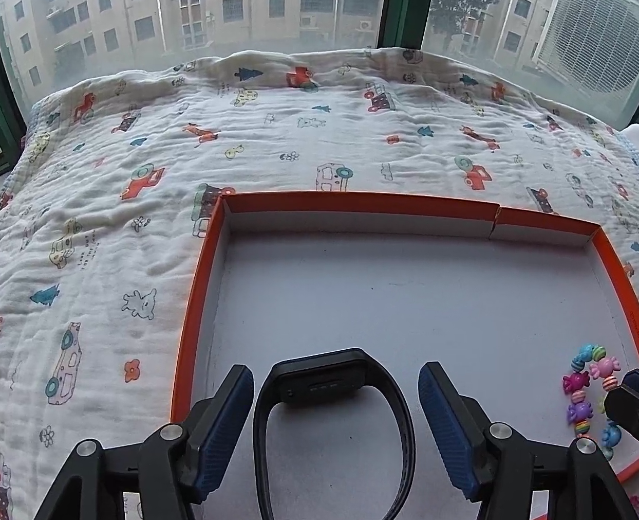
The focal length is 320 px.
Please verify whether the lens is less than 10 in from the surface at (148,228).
yes

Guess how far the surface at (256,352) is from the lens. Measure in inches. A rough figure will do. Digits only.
6

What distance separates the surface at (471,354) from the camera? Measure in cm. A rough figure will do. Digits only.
16

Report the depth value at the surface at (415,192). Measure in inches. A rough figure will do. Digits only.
9

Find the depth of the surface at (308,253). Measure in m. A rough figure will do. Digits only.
0.19

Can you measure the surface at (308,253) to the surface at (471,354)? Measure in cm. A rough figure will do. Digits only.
11

